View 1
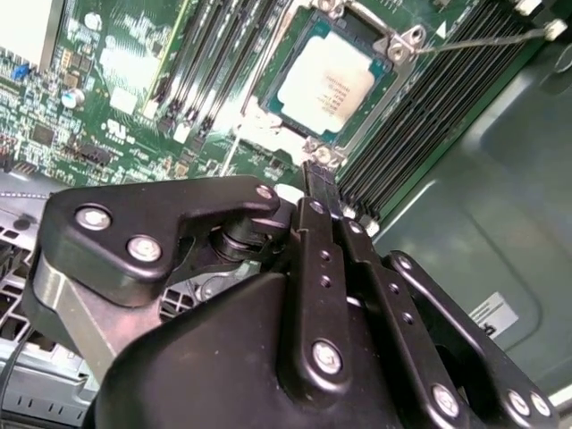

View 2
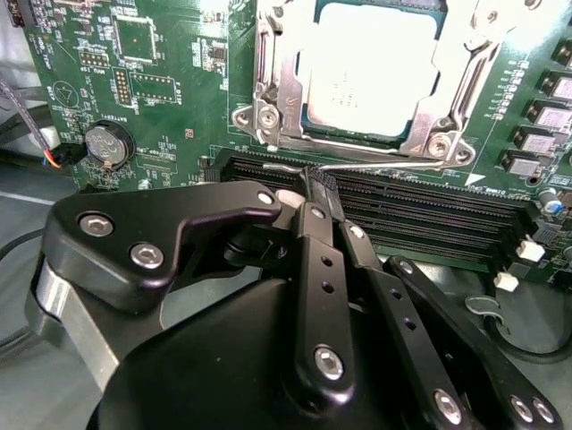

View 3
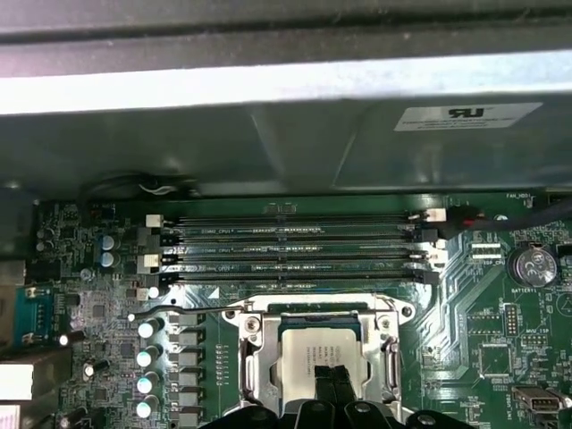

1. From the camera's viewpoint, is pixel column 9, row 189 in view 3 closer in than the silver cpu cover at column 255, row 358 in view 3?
Yep
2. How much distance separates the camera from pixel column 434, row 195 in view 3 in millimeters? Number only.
191
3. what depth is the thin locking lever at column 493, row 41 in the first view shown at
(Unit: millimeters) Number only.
184
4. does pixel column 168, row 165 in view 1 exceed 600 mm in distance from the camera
Nope
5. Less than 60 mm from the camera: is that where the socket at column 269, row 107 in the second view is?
Nope
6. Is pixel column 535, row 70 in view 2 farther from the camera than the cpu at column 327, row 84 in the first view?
Nope
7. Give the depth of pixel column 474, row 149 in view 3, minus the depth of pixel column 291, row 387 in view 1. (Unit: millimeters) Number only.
57
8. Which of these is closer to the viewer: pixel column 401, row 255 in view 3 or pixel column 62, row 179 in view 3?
pixel column 62, row 179 in view 3
